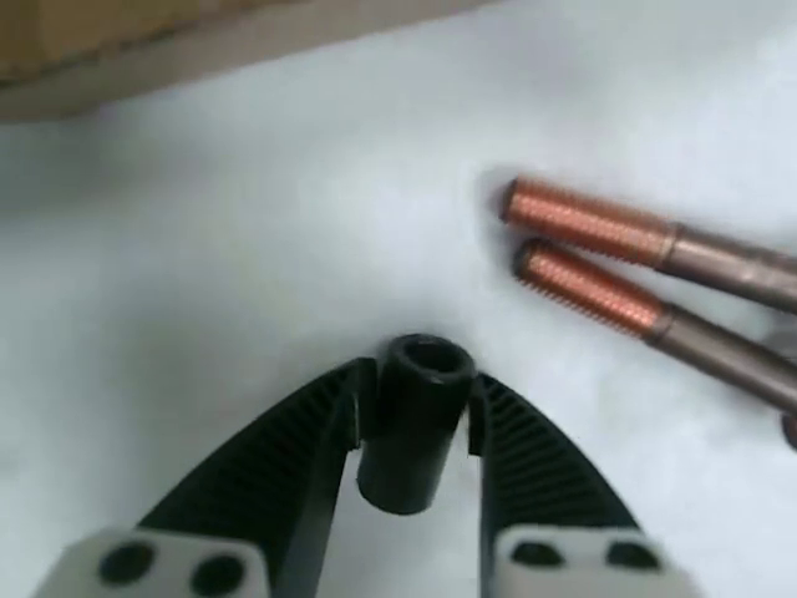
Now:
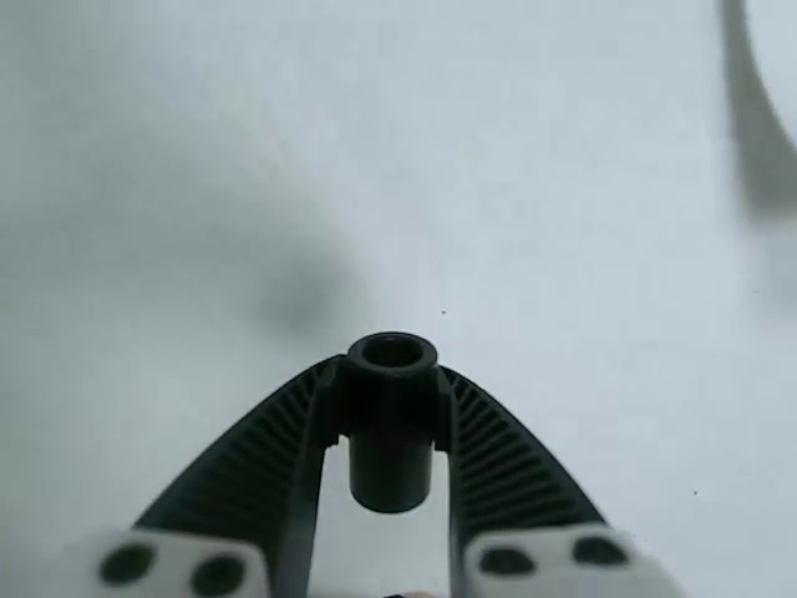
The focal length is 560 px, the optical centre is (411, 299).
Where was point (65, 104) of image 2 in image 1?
out of view
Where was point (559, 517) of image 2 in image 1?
on the gripper
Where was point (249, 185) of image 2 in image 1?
out of view
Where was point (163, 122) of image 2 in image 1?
out of view
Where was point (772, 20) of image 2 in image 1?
out of view
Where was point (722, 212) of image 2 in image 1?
out of view
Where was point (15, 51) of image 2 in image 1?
out of view
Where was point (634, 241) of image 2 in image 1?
out of view
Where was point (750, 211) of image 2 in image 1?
out of view
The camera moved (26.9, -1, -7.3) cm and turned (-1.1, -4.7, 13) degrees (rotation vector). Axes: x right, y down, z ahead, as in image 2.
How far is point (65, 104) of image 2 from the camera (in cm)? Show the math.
Same point in image 1: out of view, so can't triangulate
Estimated depth: about 14.8 cm
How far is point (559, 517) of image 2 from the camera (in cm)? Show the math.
Same point in image 1: it moves with the camera, so can't triangulate
Estimated depth: about 8.5 cm
